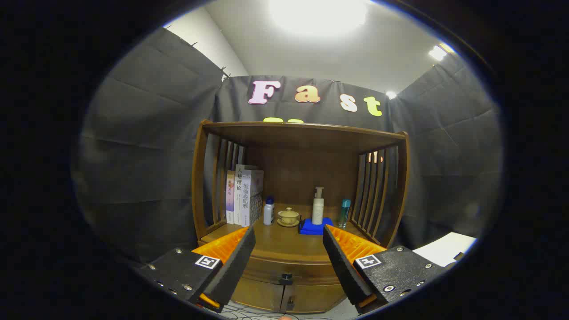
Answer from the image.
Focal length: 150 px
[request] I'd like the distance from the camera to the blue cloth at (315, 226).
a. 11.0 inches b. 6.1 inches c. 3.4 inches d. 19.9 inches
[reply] d
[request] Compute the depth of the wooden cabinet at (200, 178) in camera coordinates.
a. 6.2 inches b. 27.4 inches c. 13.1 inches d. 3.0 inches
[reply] c
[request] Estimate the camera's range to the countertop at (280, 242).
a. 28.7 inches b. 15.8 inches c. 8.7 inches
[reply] b
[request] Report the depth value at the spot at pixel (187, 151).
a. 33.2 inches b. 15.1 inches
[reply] a
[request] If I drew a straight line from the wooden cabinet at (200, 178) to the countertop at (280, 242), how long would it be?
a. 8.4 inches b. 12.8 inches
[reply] b
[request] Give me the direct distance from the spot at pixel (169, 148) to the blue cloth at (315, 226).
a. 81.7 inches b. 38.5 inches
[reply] b
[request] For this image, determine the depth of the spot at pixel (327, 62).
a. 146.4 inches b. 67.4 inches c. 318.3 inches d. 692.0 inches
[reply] b
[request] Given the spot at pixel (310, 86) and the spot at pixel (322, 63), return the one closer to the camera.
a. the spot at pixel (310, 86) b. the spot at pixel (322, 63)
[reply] a
